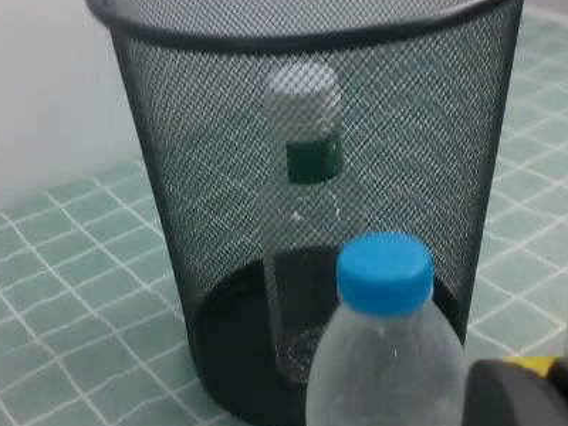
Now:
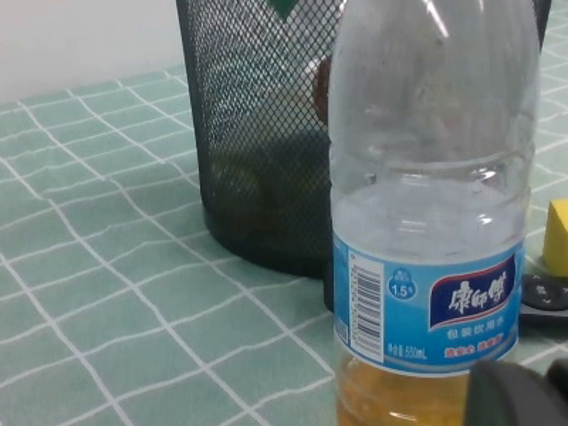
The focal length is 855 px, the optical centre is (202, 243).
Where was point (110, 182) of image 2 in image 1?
[102, 321]
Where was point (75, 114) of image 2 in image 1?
[60, 226]
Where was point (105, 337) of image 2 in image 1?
out of view
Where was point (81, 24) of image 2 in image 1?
[56, 132]
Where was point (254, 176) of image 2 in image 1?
[238, 351]
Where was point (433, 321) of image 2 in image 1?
out of view
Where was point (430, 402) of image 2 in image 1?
out of view
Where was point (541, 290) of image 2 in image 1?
out of view
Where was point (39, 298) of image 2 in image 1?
out of view
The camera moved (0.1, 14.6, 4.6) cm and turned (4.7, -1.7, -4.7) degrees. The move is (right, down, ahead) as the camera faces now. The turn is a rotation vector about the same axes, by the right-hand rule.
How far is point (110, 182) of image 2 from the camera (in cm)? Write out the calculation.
In image 1: (102, 321)
Lens distortion: small
Without the rotation = (102, 321) rotated by (-4.7, 1.7, 4.7) degrees = (118, 384)
Shift in y = 384 - 182 = 202 px
Pixels from centre = 384 - 243 = 141 px
Depth = (focal length * move down - pixels from centre * move ahead) / shift = (855 * 14.6 - 141 * 4.6) / 202 = (12483 - 648.6) / 202 = 11834.4 / 202 = 58.6 cm
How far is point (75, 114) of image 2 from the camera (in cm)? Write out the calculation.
In image 1: (60, 226)
Lens distortion: small
Without the rotation = (60, 226) rotated by (-4.7, 1.7, 4.7) degrees = (85, 286)
Shift in y = 286 - 114 = 172 px
Pixels from centre = 286 - 243 = 43 px
Depth = (focal length * move down - pixels from centre * move ahead) / shift = (855 * 14.6 - 43 * 4.6) / 172 = (12483 - 197.8) / 172 = 12285.2 / 172 = 71.4 cm
